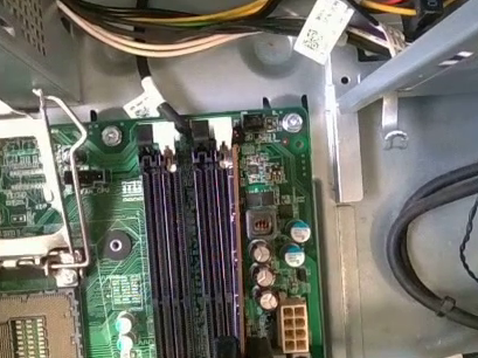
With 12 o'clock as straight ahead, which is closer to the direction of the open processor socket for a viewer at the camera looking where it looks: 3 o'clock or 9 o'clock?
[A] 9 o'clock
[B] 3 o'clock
[A] 9 o'clock

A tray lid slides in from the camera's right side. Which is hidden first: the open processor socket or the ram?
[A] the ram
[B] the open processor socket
[A] the ram

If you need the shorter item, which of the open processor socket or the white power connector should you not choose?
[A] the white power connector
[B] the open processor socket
[B] the open processor socket

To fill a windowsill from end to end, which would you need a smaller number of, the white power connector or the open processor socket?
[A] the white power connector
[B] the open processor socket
[B] the open processor socket

